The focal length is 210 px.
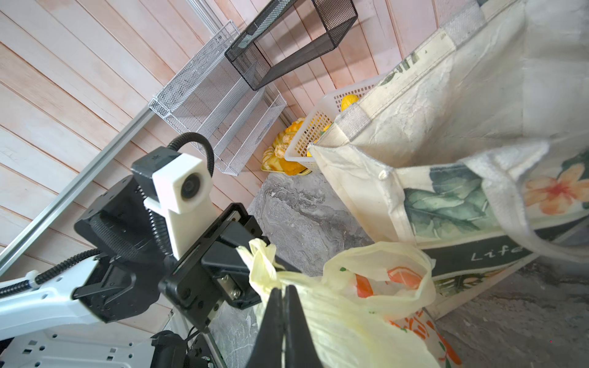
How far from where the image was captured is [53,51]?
1.680ft

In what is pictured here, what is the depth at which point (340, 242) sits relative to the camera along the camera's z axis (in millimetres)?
441

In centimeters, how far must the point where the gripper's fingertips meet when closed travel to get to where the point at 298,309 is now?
2.0

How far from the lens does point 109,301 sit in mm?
235

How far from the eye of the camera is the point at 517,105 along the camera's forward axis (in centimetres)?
29.5

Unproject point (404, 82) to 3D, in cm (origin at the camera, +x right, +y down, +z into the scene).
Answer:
(15.4, -11.3, 25.4)

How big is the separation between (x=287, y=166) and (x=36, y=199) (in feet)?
2.136

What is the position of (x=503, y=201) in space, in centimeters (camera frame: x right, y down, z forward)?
(14.7, 1.3, 13.5)

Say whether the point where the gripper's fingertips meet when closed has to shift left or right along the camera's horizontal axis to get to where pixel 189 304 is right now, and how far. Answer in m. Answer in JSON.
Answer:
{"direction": "left", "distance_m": 0.072}

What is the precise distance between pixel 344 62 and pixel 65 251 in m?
0.896

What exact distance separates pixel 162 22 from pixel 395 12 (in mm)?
651

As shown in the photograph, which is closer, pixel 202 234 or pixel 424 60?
pixel 202 234

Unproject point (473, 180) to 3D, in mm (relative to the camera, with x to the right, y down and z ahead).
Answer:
(136, 0, 145)

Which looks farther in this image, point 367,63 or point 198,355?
point 367,63

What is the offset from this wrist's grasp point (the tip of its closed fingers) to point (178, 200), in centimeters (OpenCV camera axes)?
(-6.8, -3.8, 4.5)

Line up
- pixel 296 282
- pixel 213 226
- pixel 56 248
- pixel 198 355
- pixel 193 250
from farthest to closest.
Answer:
pixel 56 248 > pixel 198 355 > pixel 213 226 > pixel 193 250 > pixel 296 282

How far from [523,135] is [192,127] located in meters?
0.756

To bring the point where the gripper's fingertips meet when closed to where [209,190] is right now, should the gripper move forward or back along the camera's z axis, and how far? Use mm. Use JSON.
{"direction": "forward", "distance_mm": 70}

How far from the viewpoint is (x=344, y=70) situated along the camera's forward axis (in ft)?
1.980

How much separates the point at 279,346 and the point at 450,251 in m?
0.219

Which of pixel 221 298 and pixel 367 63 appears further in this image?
pixel 367 63

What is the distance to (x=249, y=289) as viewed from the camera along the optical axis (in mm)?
183

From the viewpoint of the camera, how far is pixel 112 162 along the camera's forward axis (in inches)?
23.12

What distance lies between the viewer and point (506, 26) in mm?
231

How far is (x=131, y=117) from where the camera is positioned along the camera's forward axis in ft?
1.988

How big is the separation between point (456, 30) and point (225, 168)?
0.628 metres

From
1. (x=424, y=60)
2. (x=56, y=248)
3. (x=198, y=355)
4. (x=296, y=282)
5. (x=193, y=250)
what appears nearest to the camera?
(x=296, y=282)
